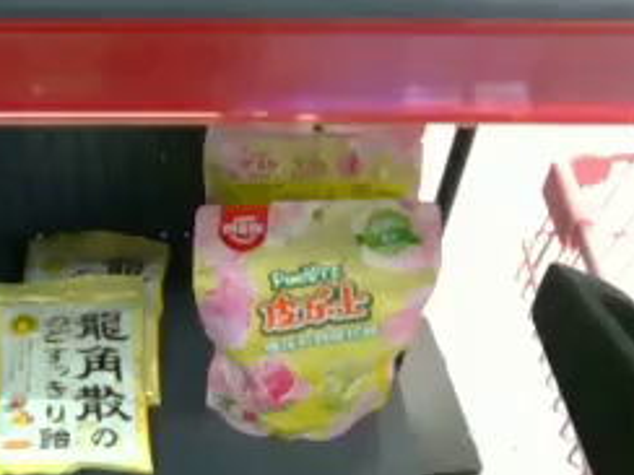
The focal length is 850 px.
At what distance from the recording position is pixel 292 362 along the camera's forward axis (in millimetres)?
635

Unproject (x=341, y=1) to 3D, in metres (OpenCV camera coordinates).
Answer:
(0.007, -0.089, 0.343)

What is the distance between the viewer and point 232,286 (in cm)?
60.0

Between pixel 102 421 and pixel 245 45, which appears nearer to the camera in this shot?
pixel 245 45

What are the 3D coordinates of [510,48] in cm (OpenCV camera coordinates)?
(7.1, -7.2, 35.7)

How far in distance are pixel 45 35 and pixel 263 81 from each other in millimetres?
86

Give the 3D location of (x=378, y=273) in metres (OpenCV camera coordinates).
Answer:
(0.039, 0.026, 0.616)

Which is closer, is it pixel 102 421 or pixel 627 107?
pixel 627 107

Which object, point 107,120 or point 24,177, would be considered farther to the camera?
point 24,177

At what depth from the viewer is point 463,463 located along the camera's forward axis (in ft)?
4.400

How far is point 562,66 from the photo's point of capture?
364mm

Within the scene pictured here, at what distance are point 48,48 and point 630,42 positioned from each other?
222mm

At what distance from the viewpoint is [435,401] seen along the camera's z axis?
4.625 ft

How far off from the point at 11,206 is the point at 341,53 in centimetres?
51.5

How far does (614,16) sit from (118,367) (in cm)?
45.6

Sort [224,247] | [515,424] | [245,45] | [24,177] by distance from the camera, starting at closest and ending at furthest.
1. [245,45]
2. [224,247]
3. [24,177]
4. [515,424]

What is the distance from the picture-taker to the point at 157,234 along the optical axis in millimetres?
816

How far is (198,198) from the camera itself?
0.790 m

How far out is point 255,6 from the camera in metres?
0.336

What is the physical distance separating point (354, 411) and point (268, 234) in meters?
0.179

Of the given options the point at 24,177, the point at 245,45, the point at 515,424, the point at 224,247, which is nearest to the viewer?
the point at 245,45

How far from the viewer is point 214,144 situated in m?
0.659

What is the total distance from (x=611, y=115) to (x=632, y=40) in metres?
0.029
